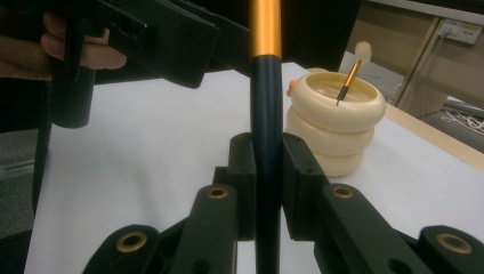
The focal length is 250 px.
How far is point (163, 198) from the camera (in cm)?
25.4
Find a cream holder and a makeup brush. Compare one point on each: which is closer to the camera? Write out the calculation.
Cream holder: at (335, 128), depth: about 24.7 cm
Makeup brush: at (363, 48), depth: about 28.1 cm
Compare the depths: 24.7 < 28.1
Answer: cream holder
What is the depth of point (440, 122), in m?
1.668
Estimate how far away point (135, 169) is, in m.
0.283
